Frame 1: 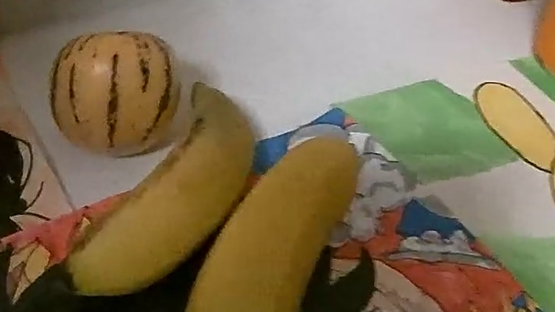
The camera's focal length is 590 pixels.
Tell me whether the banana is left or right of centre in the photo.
left

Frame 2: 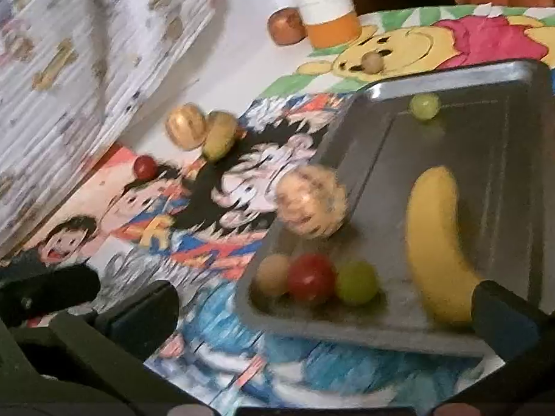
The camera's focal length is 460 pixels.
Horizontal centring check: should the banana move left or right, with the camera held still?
left

